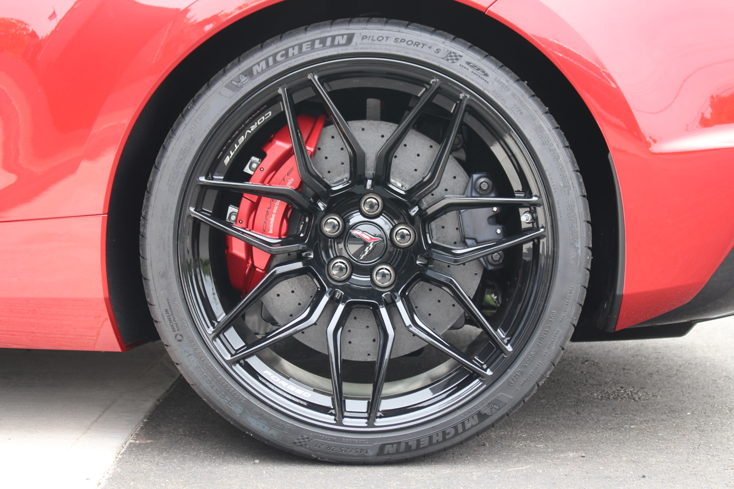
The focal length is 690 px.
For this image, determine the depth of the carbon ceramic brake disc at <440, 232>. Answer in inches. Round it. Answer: 46 inches from the camera.
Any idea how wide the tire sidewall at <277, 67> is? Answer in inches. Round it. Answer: I'd estimate 27 inches.
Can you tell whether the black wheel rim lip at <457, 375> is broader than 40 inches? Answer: No.
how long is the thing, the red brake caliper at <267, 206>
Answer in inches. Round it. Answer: 12 inches, roughly.
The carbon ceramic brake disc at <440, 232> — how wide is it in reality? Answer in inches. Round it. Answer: 16 inches, roughly.
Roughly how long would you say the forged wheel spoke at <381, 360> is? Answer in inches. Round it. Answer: About 8 inches.
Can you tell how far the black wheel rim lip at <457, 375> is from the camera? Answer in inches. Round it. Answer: Close to 44 inches.
